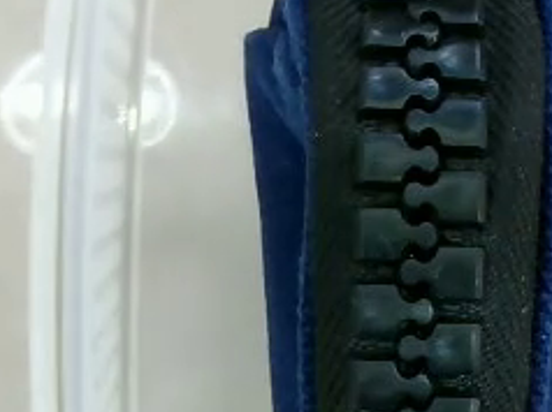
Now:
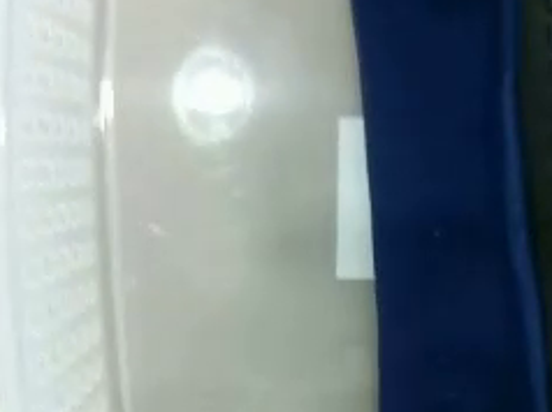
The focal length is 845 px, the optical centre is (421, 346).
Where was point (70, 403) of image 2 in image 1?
out of view
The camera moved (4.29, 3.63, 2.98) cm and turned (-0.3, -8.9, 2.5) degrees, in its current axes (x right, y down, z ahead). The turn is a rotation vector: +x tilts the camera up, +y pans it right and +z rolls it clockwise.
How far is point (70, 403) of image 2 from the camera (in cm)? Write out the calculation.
Same point in image 1: out of view, so can't triangulate
Estimated depth ≈ 22.0 cm
